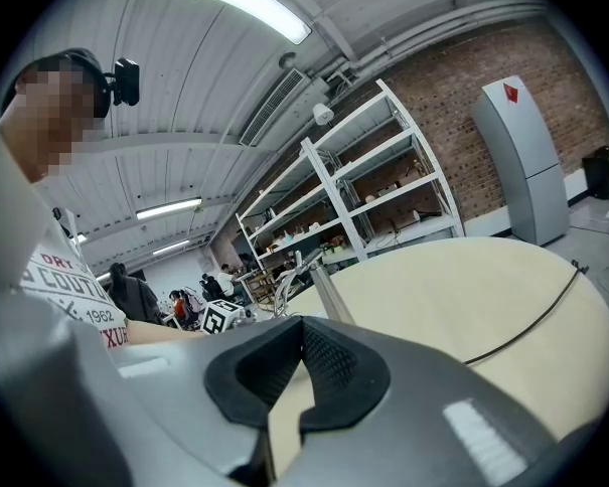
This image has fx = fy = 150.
Prompt: Find the depth of the spot at (x=266, y=166). Tell me briefly.
Response: The camera is 2.64 m from the spot at (x=266, y=166).

Prompt: Range to the spot at (x=406, y=233)? Tell me briefly.
Response: Around 1.27 m.

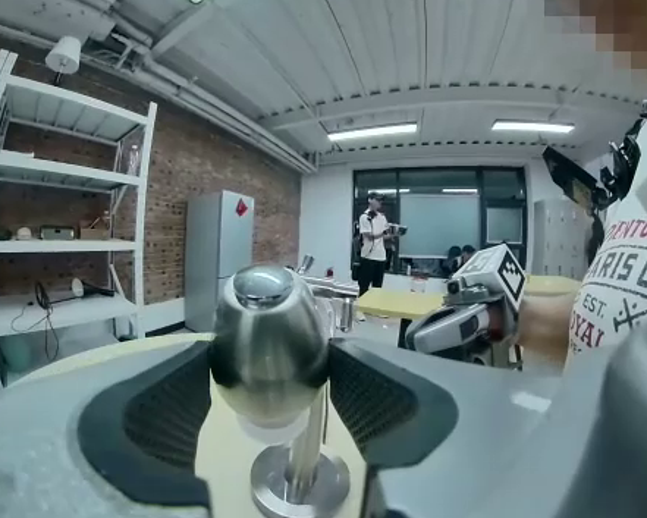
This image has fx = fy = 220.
Prompt: Find the depth of the spot at (x=377, y=62). Tell me briefly.
Response: The camera is 1.72 m from the spot at (x=377, y=62).

Prompt: Range to the spot at (x=84, y=206)? Tell me briefly.
Response: Around 1.00 m.

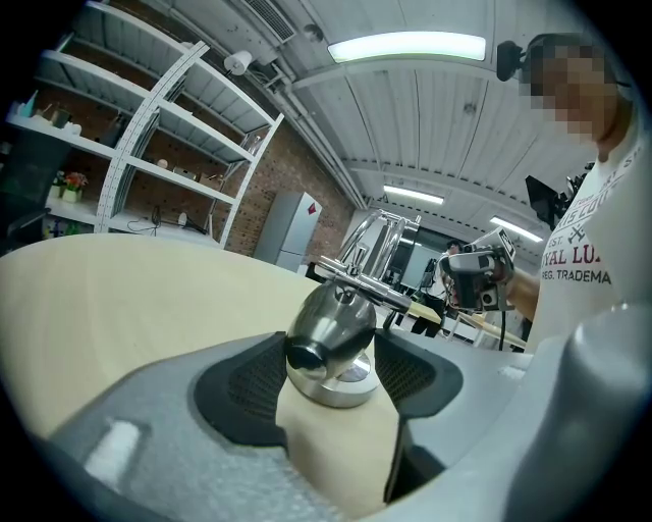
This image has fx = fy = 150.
Prompt: Find the depth of the spot at (x=212, y=136). Tell me briefly.
Response: The camera is 0.79 m from the spot at (x=212, y=136).

Prompt: Range to the spot at (x=226, y=295)? Tell me briefly.
Response: Around 0.32 m.

